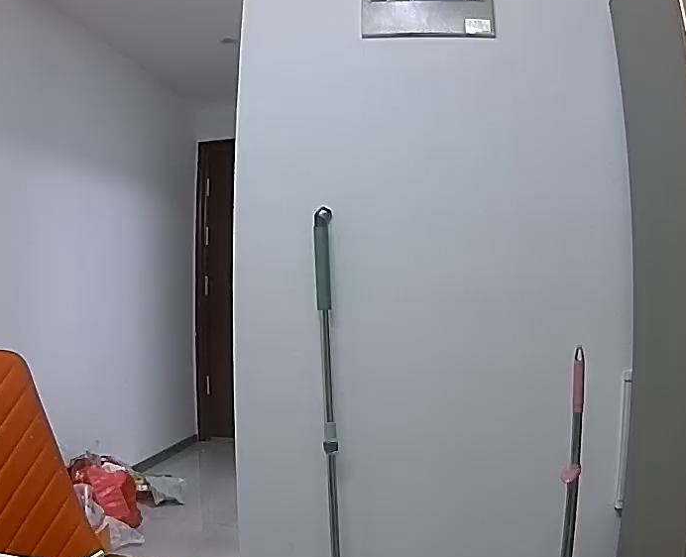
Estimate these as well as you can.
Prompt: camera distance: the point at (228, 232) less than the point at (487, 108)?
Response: no

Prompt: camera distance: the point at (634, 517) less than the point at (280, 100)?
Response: yes

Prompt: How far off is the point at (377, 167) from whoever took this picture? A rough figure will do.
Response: 144 cm

